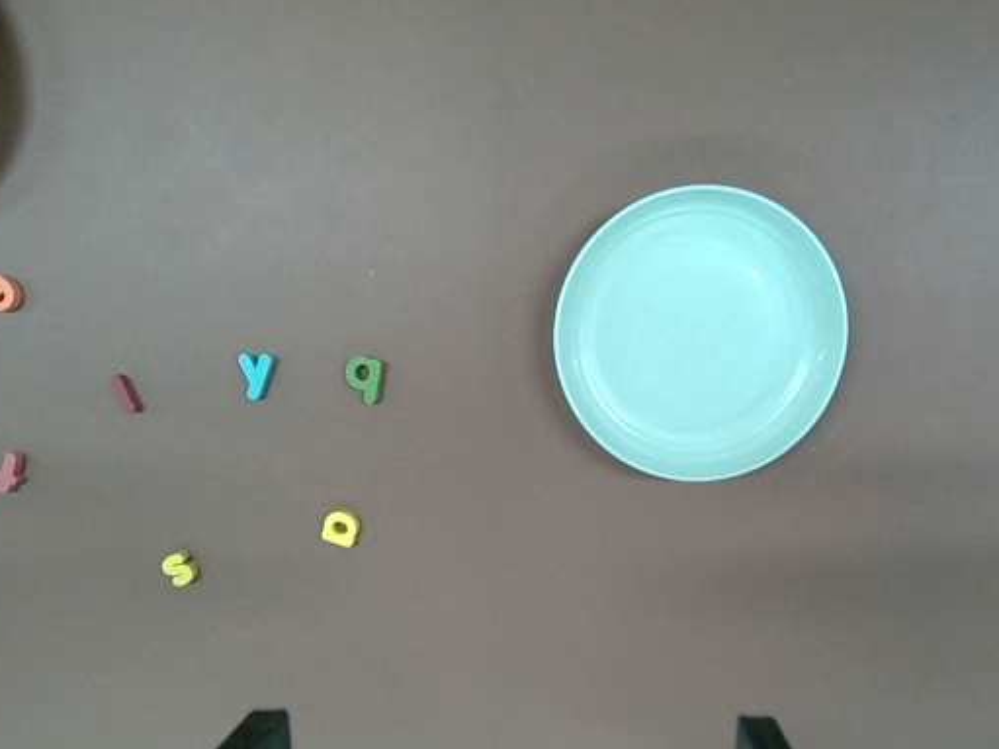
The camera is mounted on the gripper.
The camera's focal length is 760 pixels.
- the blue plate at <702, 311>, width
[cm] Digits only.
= 19.8
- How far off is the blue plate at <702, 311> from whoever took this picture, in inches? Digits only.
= 20.8
